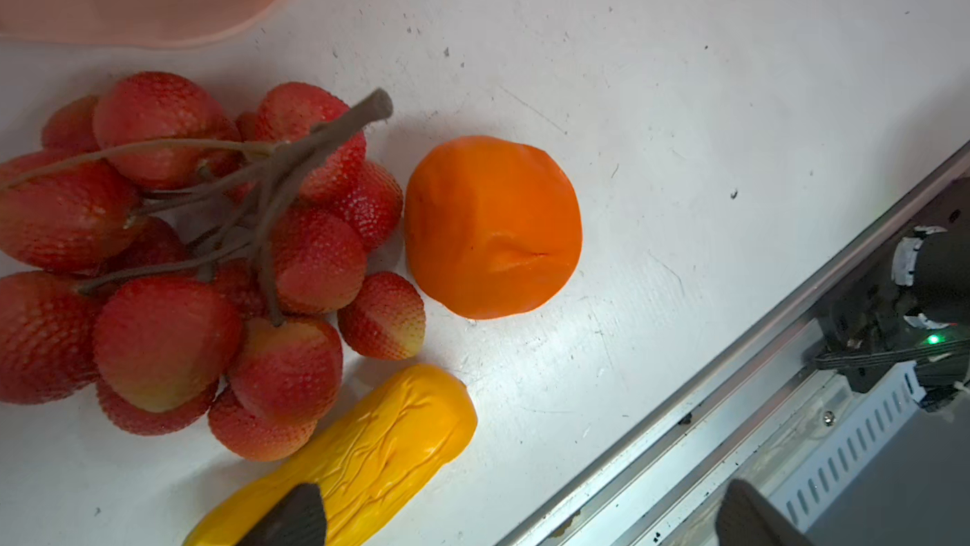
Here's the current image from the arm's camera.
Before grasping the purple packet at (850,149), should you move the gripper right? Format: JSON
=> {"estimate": null}
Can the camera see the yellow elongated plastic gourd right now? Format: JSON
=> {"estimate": true}
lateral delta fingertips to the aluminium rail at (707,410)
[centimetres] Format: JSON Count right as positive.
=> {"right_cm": 12.5}
